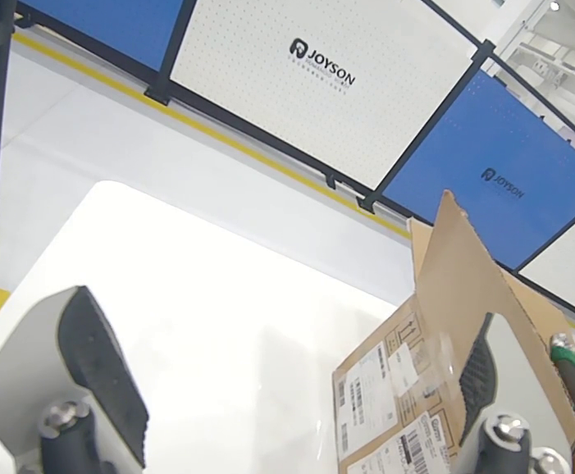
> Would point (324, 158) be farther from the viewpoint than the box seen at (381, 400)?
Yes
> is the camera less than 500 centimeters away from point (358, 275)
Yes
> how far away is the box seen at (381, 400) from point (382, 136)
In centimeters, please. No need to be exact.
They're about 242 centimeters apart.
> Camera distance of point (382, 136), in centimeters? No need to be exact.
260 centimeters or so.
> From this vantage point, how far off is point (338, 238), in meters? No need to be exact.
It's roughly 2.30 meters from the lens.
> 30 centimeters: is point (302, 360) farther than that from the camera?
Yes
